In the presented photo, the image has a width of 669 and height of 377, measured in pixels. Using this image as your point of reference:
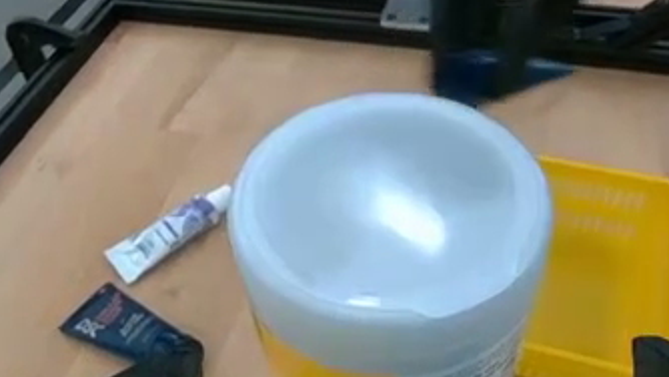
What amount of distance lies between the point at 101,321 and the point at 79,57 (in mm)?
319

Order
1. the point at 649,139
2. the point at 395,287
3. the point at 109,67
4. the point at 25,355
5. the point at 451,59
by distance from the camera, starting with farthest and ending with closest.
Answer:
the point at 109,67
the point at 649,139
the point at 25,355
the point at 451,59
the point at 395,287

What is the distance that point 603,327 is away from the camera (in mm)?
410

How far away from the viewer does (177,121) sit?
583 millimetres

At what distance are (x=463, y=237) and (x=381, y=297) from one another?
33 millimetres

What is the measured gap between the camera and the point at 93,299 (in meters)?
0.444

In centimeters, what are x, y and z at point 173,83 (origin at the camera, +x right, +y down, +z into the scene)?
(-15.0, -9.7, 62.3)

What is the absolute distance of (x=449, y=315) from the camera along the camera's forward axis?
179 millimetres

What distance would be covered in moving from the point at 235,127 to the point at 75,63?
18.7cm

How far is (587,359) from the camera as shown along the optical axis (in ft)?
1.128

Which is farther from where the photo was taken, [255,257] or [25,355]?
[25,355]

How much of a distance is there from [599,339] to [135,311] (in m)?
0.302

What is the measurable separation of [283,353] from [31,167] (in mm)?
419

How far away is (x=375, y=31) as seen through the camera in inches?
25.17

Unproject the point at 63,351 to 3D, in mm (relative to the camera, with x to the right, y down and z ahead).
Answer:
(-178, 108, 422)

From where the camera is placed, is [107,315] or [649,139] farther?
[649,139]

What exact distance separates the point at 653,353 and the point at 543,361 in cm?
27.9

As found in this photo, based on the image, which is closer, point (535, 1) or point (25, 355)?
point (535, 1)

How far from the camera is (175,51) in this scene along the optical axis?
66.0cm

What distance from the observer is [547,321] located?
415 mm

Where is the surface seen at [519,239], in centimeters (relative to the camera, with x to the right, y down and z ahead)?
(5.6, 1.5, 19.3)

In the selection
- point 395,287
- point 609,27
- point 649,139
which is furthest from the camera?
point 609,27

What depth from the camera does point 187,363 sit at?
0.095 metres
